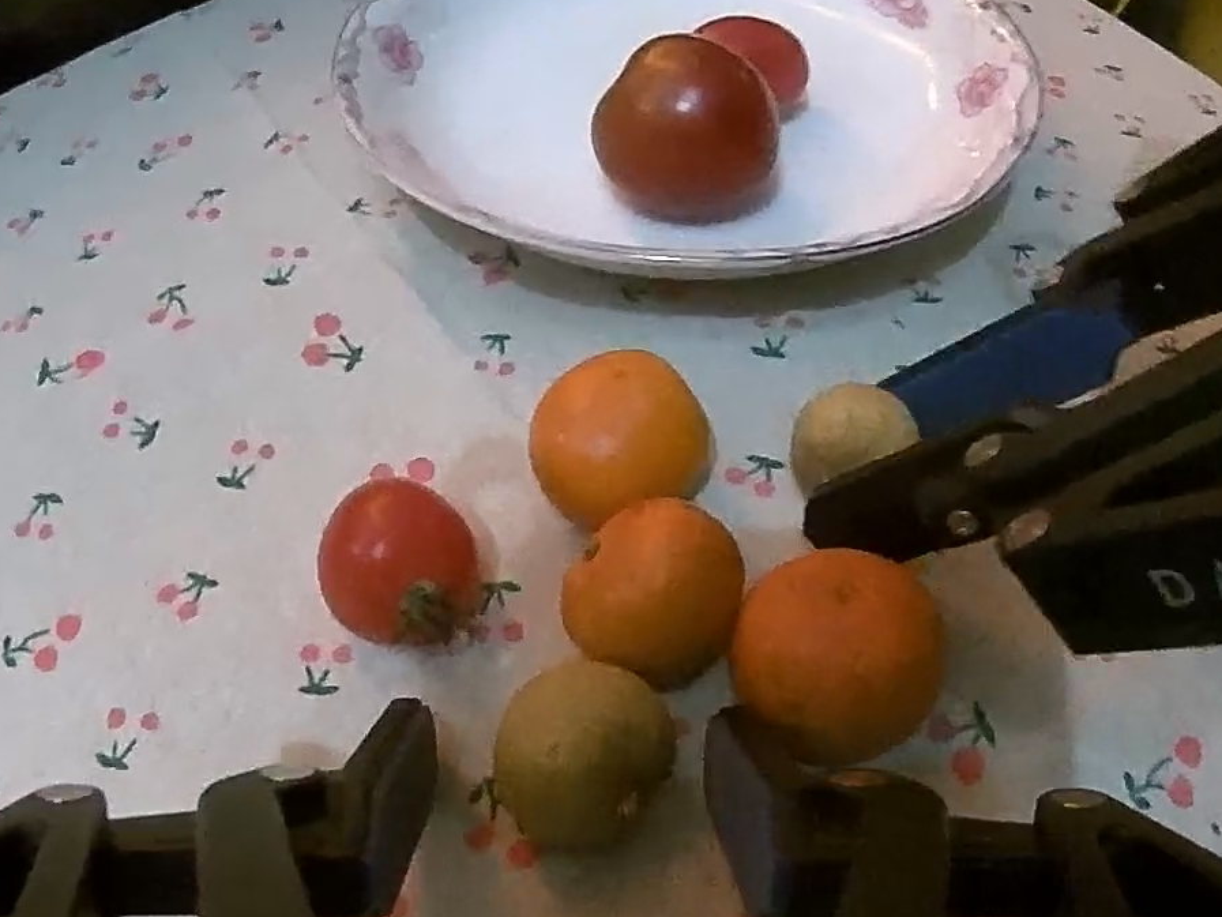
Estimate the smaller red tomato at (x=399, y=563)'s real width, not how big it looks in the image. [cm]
Approximately 2.7 centimetres
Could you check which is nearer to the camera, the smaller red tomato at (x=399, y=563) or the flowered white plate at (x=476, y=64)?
The smaller red tomato
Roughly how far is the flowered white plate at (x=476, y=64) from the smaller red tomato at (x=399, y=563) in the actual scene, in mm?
Approximately 168 millimetres
